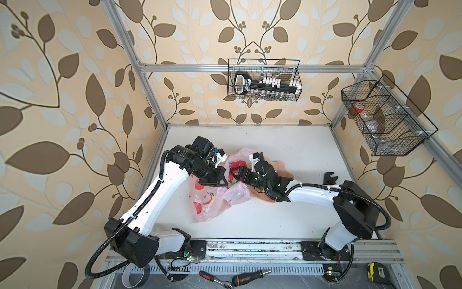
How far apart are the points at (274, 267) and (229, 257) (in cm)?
18.9
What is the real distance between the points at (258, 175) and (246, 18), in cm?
67.4
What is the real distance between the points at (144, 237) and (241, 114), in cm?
92.4
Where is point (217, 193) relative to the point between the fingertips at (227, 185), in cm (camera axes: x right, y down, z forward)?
-3.6, 2.2, -2.6
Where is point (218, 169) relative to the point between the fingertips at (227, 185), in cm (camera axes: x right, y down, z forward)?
-2.7, -7.5, -7.0
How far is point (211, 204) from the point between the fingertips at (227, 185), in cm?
12.2
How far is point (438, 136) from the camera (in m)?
0.610
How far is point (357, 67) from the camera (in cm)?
93.2
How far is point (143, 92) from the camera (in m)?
1.026
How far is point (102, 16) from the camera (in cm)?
74.7
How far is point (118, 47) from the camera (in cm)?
81.1
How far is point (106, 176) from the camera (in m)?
0.739
